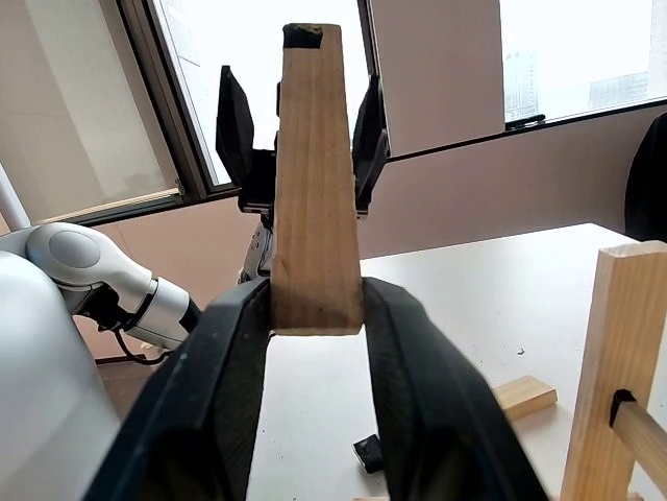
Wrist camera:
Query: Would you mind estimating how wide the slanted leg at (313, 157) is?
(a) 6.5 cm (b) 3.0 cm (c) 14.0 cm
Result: b
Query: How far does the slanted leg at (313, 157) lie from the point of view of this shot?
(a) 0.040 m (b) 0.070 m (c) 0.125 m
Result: c
